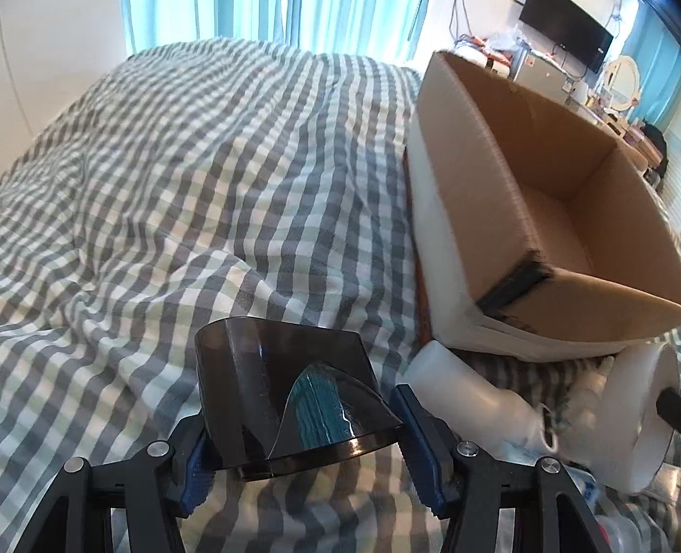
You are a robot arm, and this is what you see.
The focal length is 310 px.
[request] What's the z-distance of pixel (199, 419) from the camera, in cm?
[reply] 8.0 cm
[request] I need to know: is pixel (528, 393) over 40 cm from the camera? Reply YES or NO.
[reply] NO
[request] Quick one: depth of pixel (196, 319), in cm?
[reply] 13.2 cm
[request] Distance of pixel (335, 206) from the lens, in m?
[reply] 0.192 m
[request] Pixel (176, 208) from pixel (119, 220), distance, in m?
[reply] 0.051 m
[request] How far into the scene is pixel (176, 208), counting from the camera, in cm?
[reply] 17.7 cm
